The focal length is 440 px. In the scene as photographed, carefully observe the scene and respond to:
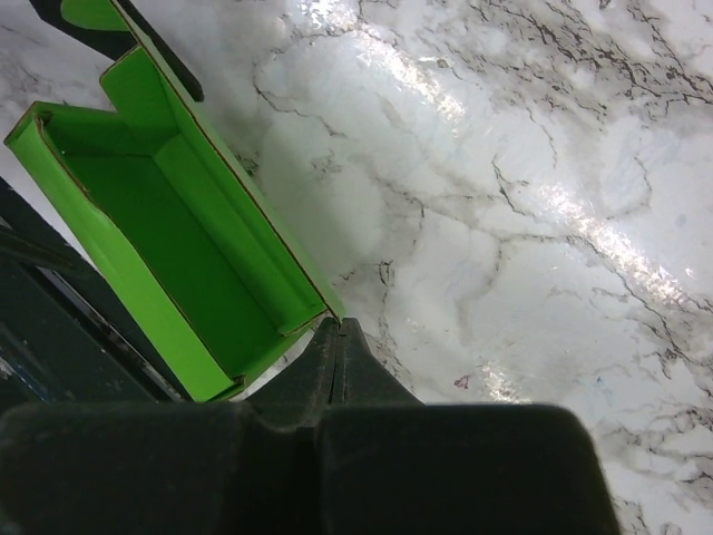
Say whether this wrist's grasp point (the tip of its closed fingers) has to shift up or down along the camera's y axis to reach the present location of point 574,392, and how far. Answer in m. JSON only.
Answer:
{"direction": "down", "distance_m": 0.041}

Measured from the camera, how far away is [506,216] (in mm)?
206

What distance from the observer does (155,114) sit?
0.193 m

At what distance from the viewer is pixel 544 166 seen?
198mm

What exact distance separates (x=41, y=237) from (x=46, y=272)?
0.023m

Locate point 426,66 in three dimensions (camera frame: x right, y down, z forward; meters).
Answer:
(0.031, -0.094, 0.202)

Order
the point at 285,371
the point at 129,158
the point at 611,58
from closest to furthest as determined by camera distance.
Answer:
the point at 285,371
the point at 611,58
the point at 129,158

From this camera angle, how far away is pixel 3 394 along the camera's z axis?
293 mm

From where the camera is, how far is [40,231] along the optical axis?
26.9 cm

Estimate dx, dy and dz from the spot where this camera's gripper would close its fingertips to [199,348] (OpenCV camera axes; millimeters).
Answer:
(-53, 9, 11)

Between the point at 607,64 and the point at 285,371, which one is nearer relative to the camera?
the point at 285,371

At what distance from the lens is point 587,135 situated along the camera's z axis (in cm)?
19.2

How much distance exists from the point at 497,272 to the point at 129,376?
0.231 meters

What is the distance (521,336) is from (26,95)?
1.011 ft

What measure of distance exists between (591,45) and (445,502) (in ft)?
0.701

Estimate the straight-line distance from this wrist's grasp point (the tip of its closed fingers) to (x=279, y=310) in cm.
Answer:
9.5

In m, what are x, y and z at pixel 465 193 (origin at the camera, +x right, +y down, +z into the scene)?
(0.050, -0.036, 0.208)

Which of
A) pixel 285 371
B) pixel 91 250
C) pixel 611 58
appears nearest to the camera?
pixel 285 371

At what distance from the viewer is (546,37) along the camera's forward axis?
18.9 cm

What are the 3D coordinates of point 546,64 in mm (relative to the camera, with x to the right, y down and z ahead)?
(82, -90, 191)

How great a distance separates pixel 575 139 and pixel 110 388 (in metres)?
0.301

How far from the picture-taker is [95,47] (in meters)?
0.183

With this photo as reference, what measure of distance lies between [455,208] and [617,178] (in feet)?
0.236

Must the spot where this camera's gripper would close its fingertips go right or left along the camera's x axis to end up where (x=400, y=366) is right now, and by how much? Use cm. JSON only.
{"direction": "right", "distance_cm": 2.8}

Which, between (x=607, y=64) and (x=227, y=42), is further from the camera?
(x=227, y=42)

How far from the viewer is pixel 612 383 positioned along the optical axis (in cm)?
20.8

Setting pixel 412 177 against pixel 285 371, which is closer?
pixel 285 371
